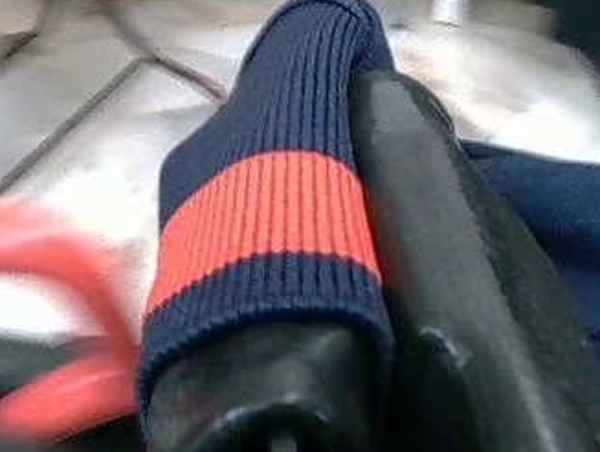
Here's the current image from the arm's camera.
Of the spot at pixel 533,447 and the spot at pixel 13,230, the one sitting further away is the spot at pixel 13,230.
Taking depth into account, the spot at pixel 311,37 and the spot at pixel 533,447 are 4.6 cm apart.
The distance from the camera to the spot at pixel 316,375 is 7.0 cm.
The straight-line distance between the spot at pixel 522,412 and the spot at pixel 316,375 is 1.8 cm.
